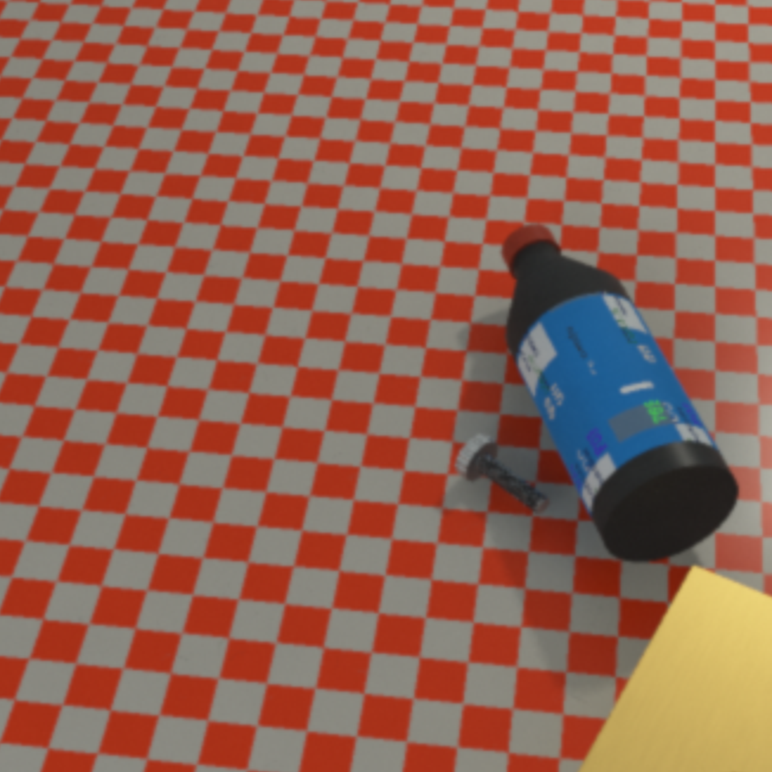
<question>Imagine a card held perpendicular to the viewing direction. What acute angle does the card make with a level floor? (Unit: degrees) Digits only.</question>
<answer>44</answer>
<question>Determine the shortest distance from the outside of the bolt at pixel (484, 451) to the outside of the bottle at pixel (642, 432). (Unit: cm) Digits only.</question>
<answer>1.4</answer>
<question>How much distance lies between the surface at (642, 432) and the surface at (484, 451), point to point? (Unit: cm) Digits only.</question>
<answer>9.1</answer>
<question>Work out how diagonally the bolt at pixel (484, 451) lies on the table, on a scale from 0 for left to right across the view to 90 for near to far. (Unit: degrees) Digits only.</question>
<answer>46</answer>
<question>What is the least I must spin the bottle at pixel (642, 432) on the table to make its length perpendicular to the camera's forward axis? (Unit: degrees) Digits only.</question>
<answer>74</answer>
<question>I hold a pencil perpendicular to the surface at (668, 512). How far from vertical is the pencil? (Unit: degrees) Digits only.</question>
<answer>90</answer>
